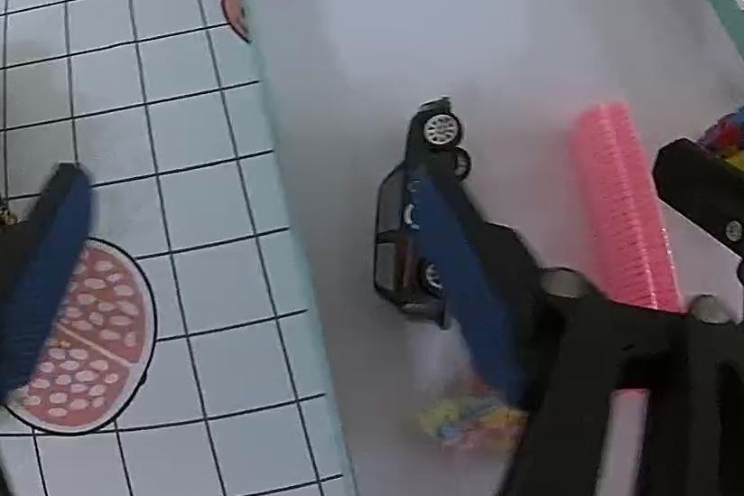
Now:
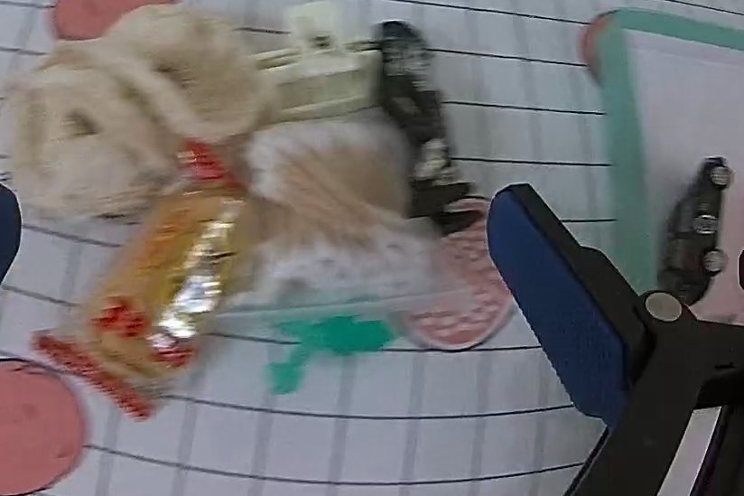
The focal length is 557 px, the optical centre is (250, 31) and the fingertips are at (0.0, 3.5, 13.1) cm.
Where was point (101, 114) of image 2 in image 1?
out of view
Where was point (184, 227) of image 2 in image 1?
out of view
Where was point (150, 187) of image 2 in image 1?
out of view
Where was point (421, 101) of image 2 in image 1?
out of view
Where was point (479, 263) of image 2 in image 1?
[84, 323]
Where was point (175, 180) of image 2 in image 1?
out of view
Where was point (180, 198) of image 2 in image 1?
out of view
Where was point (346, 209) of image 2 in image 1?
out of view
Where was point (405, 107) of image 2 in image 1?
out of view
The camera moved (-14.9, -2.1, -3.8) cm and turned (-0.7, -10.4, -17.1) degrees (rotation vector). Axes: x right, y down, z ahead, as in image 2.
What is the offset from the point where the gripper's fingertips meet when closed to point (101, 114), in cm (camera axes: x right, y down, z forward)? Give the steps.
Same point in image 1: out of view, so can't triangulate
Depth by eye ≈ 20.8 cm
Right of the camera ≈ -5.8 cm
Down from the camera ≈ 3.2 cm
From the fingertips = (right, down, depth) - fingertips = (-5.8, 3.2, 20.8) - (0.0, 3.5, 13.1) = (-5.8, -0.3, 7.7) cm
If I closed now, would that point be between the fingertips? no
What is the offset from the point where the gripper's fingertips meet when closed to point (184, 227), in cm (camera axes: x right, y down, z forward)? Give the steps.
Same point in image 1: out of view, so can't triangulate
Depth by eye ≈ 18.7 cm
Right of the camera ≈ -2.3 cm
Down from the camera ≈ 6.9 cm
From the fingertips = (right, down, depth) - fingertips = (-2.3, 6.9, 18.7) - (0.0, 3.5, 13.1) = (-2.3, 3.4, 5.6) cm
If I closed now, would that point be between the fingertips? no
